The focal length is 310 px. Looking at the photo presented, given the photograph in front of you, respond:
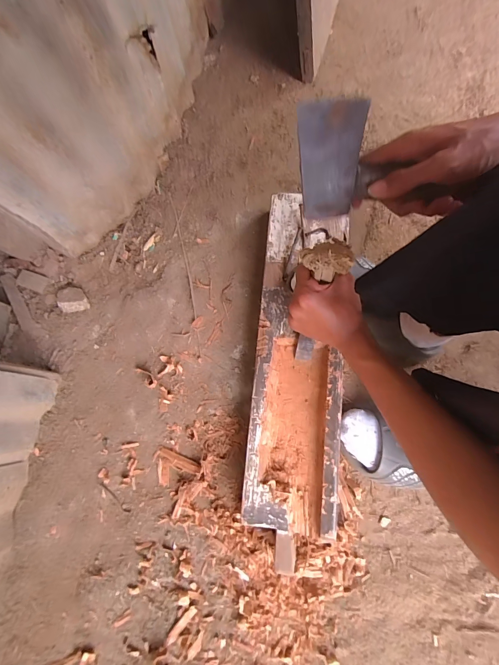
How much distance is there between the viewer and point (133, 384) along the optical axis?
21.25 inches

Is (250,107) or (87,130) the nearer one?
(87,130)

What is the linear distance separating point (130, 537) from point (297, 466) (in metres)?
0.28

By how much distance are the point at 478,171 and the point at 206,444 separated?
0.49 meters

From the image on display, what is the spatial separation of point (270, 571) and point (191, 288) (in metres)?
0.47

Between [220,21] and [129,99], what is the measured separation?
0.36 m

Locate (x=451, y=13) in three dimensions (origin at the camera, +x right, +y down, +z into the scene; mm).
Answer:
(452, -715, 696)

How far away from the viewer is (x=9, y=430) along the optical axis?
1.479ft

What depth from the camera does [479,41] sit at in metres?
0.68

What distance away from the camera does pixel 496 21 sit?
2.265 ft

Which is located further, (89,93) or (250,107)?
(250,107)

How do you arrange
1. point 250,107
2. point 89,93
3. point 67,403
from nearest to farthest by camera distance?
point 89,93, point 67,403, point 250,107

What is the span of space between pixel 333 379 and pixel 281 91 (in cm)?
61.8

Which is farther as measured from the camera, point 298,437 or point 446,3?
point 446,3

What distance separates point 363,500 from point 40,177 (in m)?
0.68

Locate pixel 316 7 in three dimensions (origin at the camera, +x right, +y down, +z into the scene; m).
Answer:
(0.162, -0.787, 0.753)

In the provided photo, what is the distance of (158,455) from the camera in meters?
0.51

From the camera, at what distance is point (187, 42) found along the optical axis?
1.964ft

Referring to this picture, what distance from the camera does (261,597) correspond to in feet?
1.50

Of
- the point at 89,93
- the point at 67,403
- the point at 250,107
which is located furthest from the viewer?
the point at 250,107

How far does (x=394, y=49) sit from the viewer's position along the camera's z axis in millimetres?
681

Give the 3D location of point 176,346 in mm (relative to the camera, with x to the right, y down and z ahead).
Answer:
(-129, 24, 551)

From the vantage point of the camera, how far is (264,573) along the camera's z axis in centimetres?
46.6
